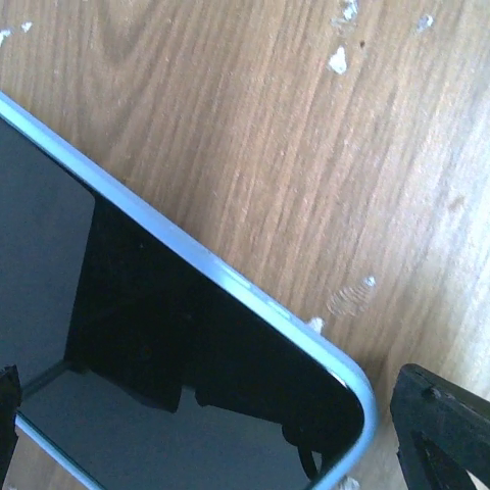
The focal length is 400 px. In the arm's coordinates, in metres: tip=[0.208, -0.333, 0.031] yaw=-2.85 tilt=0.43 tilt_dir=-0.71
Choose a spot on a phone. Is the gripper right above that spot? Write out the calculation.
Phone: pixel (168, 377)
Where the gripper would land: (212, 376)
Offset right in the image: about -0.012 m
Offset up in the image: about -0.002 m
Image right, in the arm's axes = (cos(yaw), sin(yaw)) = (cos(-2.85), sin(-2.85)) = (-0.958, -0.287)
Image up, in the arm's axes = (-sin(yaw), cos(yaw)) = (0.287, -0.958)
Move = offset right * image right + offset up * image up = -0.012 * (-0.958, -0.287) + (-0.002) * (0.287, -0.958) = (0.011, 0.005) m
Target = tip + move = (0.208, -0.333) + (0.011, 0.005) = (0.219, -0.328) m
Length of the move = sqrt(0.011^2 + 0.005^2) = 0.012 m
Lined up (within 0.02 m)? 0.012 < 0.02, so yes
